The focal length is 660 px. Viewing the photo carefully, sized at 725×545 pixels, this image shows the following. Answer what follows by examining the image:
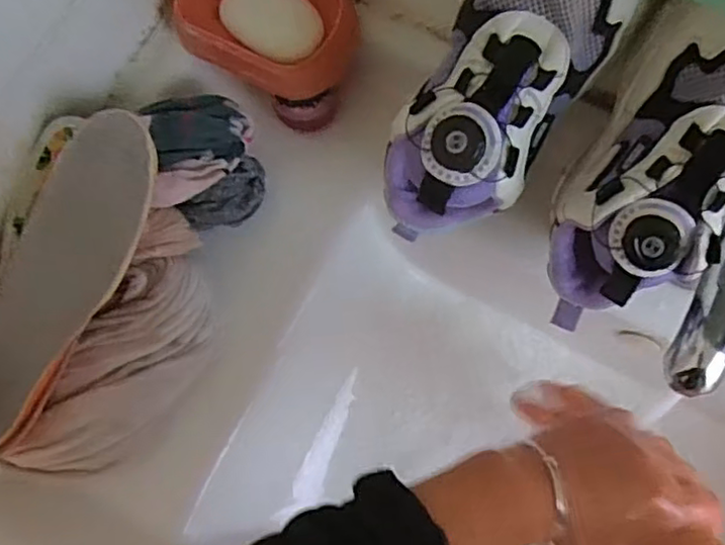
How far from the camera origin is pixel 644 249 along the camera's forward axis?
32.4cm

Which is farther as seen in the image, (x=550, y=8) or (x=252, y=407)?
(x=252, y=407)

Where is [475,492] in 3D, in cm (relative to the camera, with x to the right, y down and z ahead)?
(5.8, 11.2, 33.2)

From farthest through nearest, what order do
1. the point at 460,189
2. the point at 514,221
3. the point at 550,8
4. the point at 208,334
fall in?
the point at 514,221 → the point at 208,334 → the point at 460,189 → the point at 550,8

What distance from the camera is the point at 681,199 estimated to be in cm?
31.9

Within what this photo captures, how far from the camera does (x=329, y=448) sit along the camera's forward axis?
513 millimetres

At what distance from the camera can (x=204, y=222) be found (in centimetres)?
46.1

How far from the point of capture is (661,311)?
0.452 m

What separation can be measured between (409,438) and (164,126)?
1.053ft

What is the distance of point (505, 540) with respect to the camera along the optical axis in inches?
13.09

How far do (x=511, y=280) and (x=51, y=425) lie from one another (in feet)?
1.212

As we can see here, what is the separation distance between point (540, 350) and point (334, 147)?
0.256 m

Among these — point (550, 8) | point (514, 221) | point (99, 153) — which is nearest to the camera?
point (550, 8)

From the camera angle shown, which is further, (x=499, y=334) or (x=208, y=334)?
(x=499, y=334)

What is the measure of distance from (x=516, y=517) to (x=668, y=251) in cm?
15.8

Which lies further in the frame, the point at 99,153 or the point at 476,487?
the point at 99,153

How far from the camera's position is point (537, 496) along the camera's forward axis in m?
0.347

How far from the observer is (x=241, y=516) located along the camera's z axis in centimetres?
47.8

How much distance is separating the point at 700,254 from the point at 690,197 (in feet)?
0.100

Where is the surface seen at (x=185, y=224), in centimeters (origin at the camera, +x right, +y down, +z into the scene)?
(-11.6, -3.1, 44.1)

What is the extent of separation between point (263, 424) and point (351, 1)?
314 mm

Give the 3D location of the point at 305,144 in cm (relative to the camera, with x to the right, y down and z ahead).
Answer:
(-4.2, -9.6, 49.2)

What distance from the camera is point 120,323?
435mm
